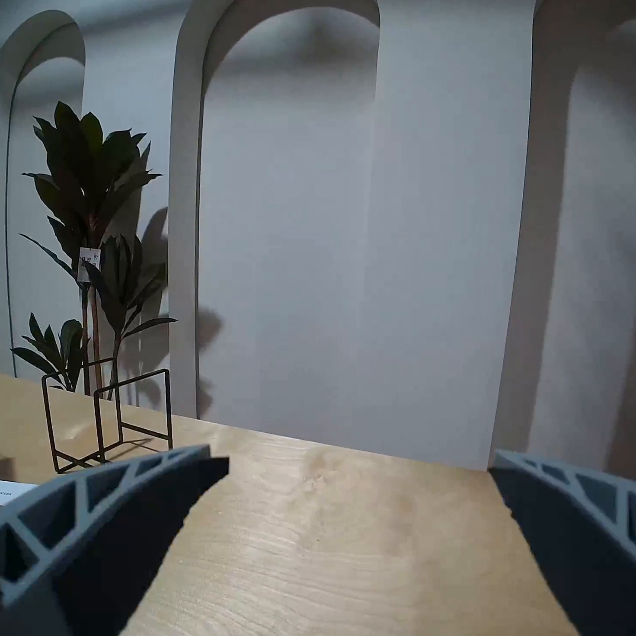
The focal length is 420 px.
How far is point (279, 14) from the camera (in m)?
1.545
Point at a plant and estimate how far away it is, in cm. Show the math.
Position in the image: (59, 357)
Opposite edges: (30, 332), (83, 361)
Apparent size = √((83 − 30)² + (361 − 332)²) = 60 px
Physical size ≈ 23.5 cm
Distance from the camera = focal length × physical size ÷ apparent size = 420 × 23.5 ÷ 60 = 164.5 cm
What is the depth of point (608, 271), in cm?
141.3
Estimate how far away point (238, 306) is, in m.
1.800
